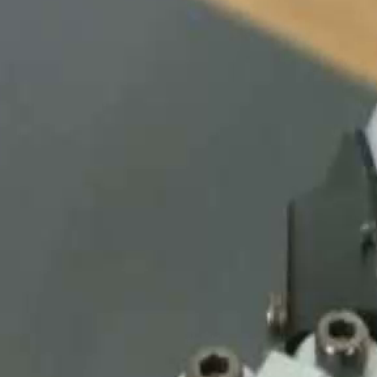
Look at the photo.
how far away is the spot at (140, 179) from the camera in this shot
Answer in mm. about 408 millimetres
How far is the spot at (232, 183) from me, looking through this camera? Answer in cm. about 41.7 centimetres
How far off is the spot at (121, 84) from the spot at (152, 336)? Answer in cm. about 13.5 centimetres
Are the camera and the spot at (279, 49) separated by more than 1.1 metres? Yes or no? no
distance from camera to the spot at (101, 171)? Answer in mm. about 408 millimetres
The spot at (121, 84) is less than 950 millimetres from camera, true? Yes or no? yes
